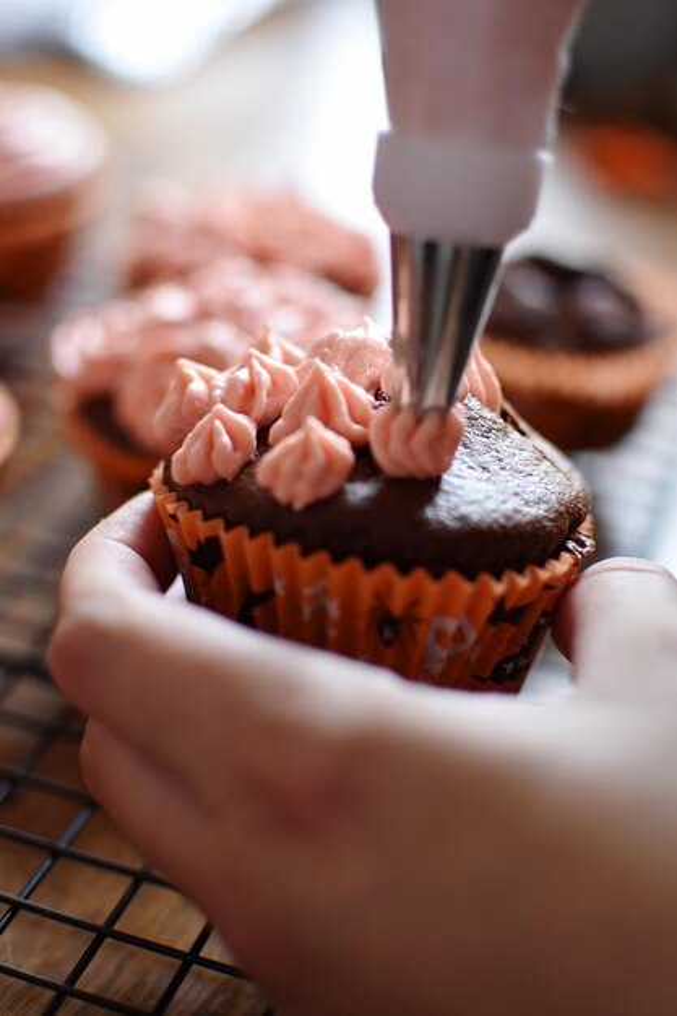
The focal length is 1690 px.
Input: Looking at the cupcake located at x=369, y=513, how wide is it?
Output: ~66 mm
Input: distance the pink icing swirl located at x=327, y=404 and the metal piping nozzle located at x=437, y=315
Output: ~30 mm
